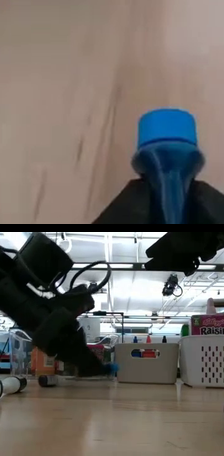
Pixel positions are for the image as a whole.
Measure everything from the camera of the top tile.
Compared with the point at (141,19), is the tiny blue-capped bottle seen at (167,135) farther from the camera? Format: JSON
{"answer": false}
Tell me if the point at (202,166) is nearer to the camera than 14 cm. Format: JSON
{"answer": true}
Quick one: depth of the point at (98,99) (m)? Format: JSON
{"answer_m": 0.160}
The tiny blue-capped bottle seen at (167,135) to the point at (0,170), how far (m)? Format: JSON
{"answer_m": 0.071}
